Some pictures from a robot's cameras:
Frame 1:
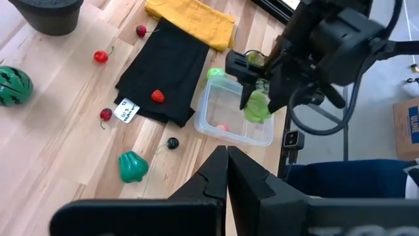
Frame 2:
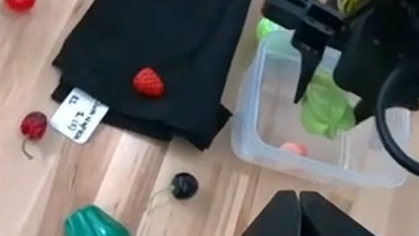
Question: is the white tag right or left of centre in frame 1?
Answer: left

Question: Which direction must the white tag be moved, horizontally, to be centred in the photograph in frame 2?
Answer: right

